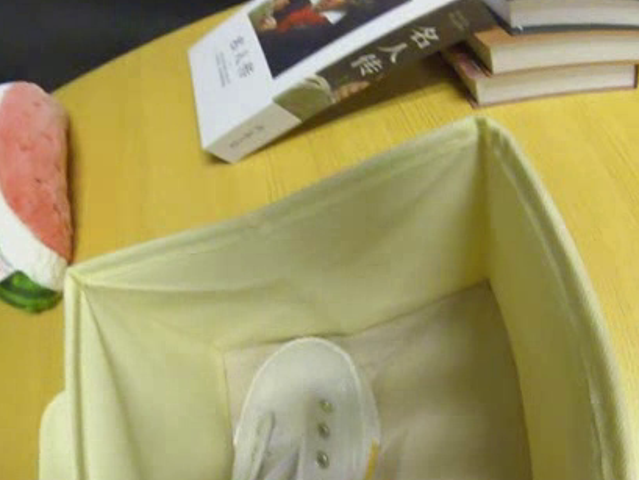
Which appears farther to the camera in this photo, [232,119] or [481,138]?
[232,119]

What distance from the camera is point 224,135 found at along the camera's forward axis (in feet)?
1.355

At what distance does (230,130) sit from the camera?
0.409 metres

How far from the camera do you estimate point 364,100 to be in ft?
1.438

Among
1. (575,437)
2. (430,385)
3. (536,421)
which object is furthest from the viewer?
(430,385)

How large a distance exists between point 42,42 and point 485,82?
1.786 ft

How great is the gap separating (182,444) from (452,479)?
0.166 meters

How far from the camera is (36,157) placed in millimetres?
425

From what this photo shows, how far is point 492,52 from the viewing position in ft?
1.116

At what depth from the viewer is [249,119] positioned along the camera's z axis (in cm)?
39.9

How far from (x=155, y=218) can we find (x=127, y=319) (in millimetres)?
220

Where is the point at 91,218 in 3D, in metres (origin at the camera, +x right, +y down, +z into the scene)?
(-0.225, -0.032, 0.484)

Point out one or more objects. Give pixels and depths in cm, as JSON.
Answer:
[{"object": "watermelon-slice plush", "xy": [5, 193], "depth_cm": 38.1}, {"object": "leaning book", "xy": [321, 36], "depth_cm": 38.0}, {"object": "cream fabric storage box", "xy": [555, 357], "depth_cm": 19.4}]

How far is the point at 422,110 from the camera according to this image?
0.418 metres

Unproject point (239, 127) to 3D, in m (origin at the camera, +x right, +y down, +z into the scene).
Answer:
(-0.058, -0.105, 0.406)

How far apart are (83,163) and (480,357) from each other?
457 millimetres

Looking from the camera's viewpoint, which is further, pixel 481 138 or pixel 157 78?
pixel 157 78

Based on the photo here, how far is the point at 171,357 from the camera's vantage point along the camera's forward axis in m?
0.280
